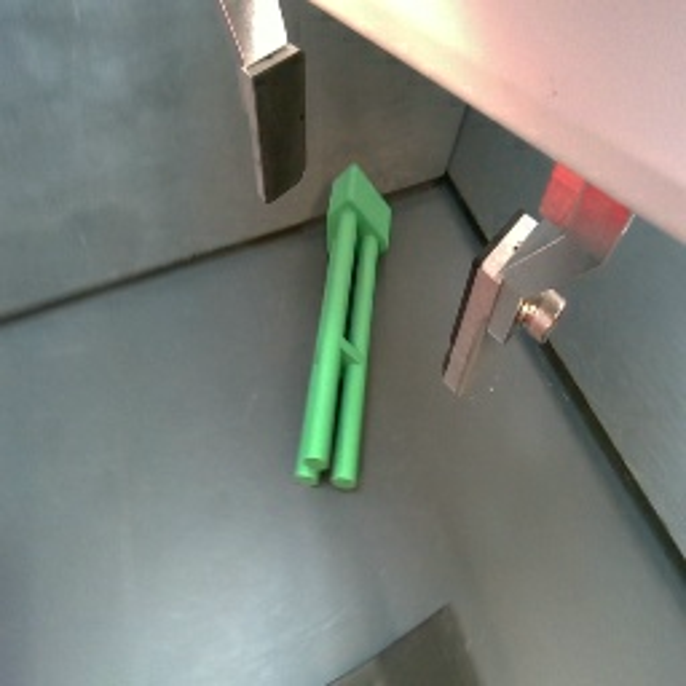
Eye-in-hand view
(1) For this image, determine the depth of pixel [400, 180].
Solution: I'd estimate 12.2 inches.
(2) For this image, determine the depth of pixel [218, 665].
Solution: I'd estimate 7.3 inches.
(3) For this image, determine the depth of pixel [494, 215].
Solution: I'd estimate 11.3 inches.
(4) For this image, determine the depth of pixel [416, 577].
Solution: I'd estimate 7.9 inches.
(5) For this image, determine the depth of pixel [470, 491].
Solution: I'd estimate 8.7 inches.
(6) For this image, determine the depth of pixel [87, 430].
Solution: I'd estimate 9.2 inches.
